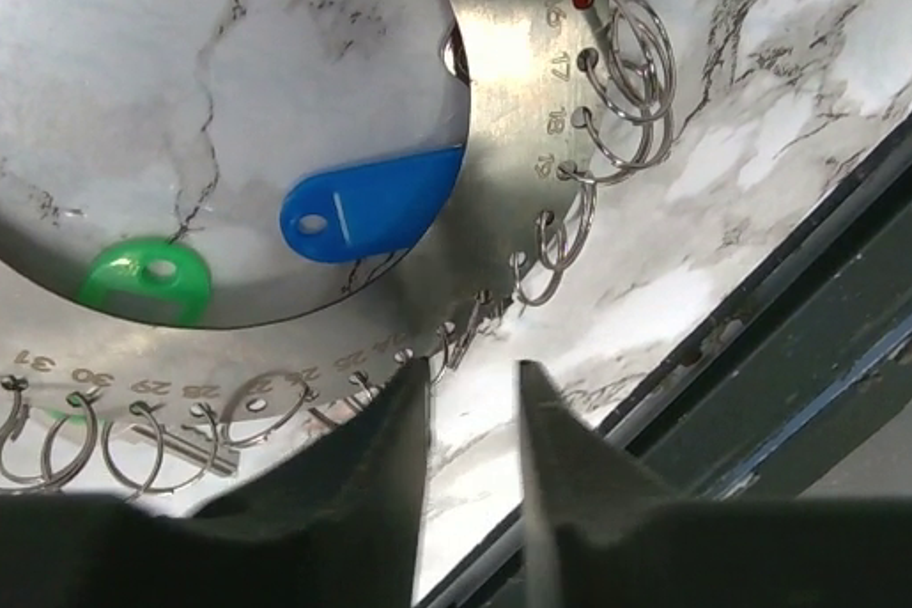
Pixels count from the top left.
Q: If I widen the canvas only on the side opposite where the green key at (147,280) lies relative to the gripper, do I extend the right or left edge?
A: right
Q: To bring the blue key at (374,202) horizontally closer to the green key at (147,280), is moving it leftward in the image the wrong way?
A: no
